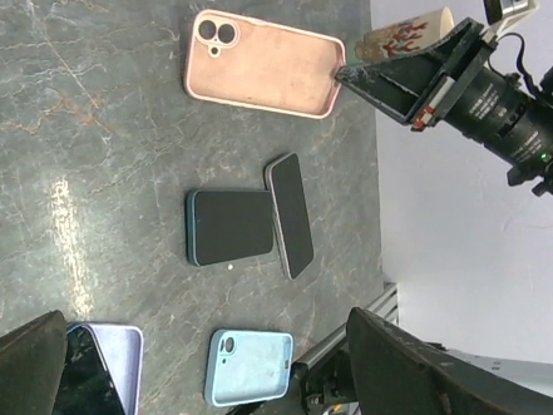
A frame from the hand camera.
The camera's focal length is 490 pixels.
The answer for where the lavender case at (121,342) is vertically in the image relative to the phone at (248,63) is down.
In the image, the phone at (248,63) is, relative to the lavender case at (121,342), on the right.
